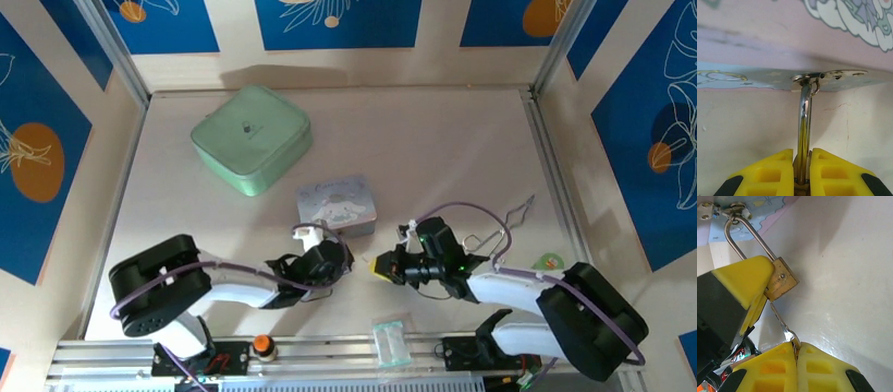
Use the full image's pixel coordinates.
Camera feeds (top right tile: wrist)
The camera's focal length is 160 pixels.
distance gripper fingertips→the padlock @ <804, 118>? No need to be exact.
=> 4 centimetres.
